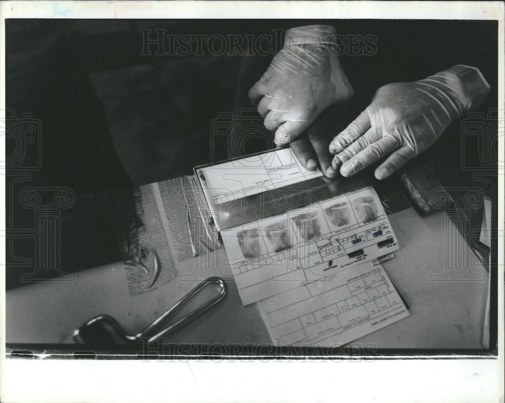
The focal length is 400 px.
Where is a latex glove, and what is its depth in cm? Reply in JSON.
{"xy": [406, 120], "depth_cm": 50.6}
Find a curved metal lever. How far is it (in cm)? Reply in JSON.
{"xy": [119, 332], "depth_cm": 46.2}
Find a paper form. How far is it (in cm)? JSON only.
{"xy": [307, 244], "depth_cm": 48.6}
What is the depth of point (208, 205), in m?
0.485
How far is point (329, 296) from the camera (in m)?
0.478
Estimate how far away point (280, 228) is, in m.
0.484
